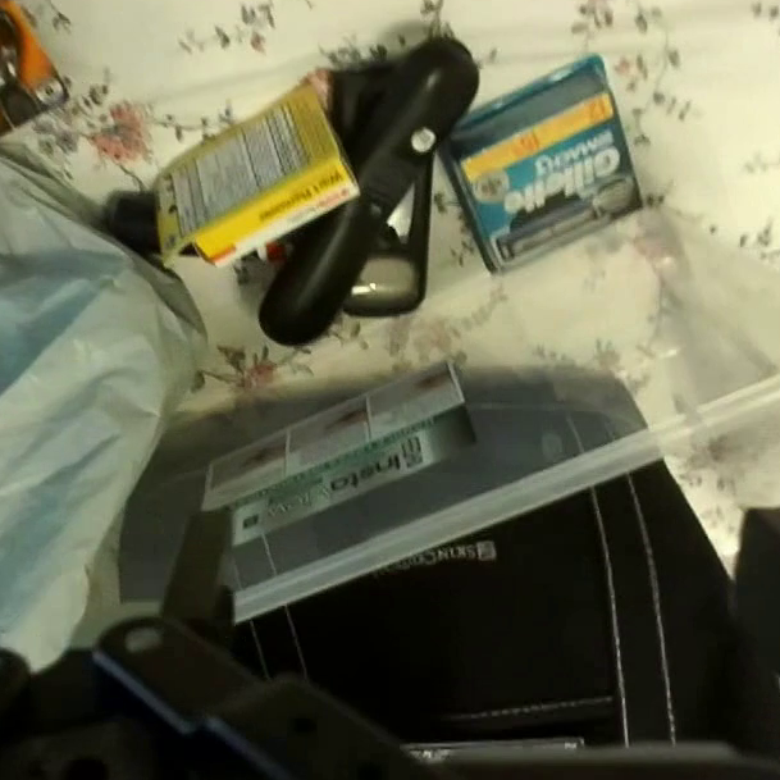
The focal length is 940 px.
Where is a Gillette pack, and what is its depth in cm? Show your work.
Pixel: (538, 156)
Opposite edges: (461, 201), (622, 129)
Span in the image = sqrt((622 - 461)^2 + (201 - 129)^2) = 176 px
Physical span: about 9.3 cm
Distance from the camera = focal length * physical span / span in the image = 940 * 9.3 / 176 = 49.7 cm
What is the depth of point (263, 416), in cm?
62.8
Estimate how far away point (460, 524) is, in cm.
37.2
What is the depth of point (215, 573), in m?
0.135
